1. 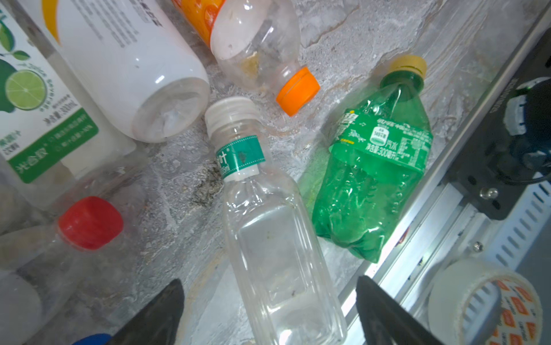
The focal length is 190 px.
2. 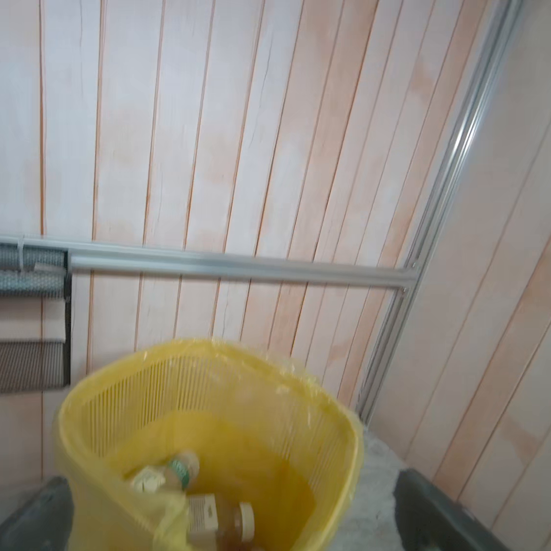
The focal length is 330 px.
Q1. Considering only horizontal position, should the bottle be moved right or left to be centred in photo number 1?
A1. left

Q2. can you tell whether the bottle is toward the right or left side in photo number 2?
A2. left

